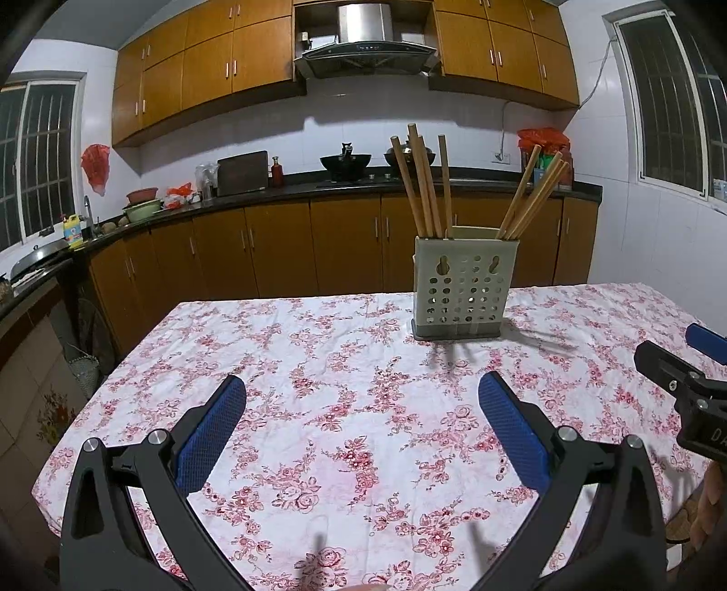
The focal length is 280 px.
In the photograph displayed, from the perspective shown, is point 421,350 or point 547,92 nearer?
point 421,350

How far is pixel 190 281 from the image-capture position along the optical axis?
63.28 inches

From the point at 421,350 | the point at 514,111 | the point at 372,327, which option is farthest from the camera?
the point at 514,111

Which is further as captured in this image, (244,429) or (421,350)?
(421,350)

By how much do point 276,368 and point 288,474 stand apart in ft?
0.51

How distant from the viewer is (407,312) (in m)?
0.45

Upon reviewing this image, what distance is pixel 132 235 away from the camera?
128.6 centimetres

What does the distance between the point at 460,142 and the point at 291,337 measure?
6.520ft

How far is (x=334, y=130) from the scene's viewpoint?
174.2cm

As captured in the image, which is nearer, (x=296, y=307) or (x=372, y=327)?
(x=372, y=327)

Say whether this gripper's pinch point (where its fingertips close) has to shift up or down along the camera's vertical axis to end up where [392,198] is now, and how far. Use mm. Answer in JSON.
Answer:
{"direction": "up", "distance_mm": 544}

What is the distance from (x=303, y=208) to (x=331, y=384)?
1.30 m

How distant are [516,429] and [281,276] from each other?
1.62 meters

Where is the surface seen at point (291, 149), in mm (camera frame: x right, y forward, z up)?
(-517, 1790, 1052)

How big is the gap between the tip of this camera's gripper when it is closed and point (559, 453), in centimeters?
9.4

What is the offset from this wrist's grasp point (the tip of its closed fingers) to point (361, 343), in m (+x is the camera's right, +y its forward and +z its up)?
(-0.001, 0.249, -0.030)

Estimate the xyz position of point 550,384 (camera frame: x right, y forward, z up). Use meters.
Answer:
(0.223, 0.267, -0.106)

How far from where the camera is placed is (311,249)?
1.53m

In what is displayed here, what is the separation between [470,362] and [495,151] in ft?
6.78

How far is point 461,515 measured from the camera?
6.10 inches

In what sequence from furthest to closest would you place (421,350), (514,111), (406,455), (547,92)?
(514,111) > (547,92) > (421,350) > (406,455)

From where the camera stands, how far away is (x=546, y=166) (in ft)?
5.24

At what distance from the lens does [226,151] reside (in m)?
1.77

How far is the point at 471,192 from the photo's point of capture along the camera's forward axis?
54.83 inches

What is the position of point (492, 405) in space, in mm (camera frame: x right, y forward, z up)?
(52, 98, -44)

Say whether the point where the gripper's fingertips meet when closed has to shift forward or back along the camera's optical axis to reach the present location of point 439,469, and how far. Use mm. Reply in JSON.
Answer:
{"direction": "forward", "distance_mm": 68}

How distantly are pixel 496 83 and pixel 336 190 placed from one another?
4.309ft
